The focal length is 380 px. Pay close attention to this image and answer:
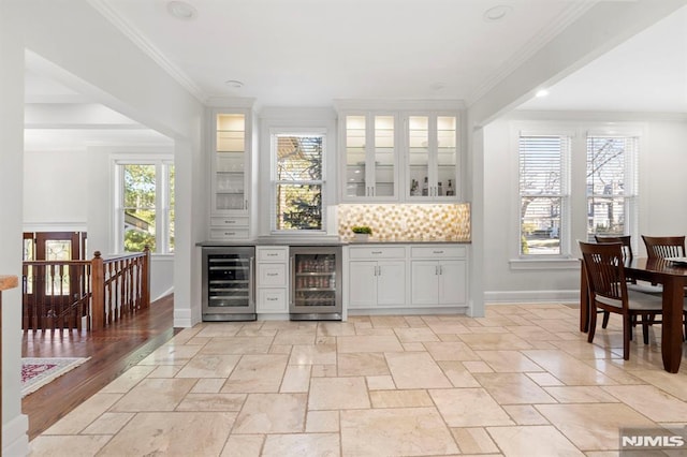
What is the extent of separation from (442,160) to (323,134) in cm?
166

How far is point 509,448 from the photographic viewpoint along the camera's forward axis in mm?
2023

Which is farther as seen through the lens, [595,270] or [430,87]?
[430,87]

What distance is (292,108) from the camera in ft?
16.9

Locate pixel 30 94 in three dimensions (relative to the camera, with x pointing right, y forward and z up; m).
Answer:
(-3.70, 4.45, 1.58)

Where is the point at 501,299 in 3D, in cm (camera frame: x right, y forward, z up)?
(233, 555, -105)

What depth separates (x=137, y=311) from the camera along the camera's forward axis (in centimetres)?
534

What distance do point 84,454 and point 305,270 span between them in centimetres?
293

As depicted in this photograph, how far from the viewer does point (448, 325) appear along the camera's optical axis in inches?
174

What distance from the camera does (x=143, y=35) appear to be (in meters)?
3.12

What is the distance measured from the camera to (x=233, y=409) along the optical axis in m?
2.45

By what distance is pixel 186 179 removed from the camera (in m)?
4.36

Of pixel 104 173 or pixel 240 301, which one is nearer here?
pixel 240 301

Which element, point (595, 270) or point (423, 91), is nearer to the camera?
point (595, 270)

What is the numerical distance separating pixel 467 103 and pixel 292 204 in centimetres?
269

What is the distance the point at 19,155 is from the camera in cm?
203

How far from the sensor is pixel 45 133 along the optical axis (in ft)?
20.4

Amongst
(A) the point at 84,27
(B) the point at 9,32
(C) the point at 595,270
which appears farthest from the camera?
(C) the point at 595,270

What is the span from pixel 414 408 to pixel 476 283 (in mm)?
2696

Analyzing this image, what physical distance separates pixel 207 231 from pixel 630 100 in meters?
5.81

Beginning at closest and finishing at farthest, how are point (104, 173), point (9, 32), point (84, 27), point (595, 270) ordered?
point (9, 32), point (84, 27), point (595, 270), point (104, 173)

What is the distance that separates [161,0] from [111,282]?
147 inches

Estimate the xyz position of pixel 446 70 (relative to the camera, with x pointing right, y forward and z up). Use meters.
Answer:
(1.07, 3.92, 1.65)
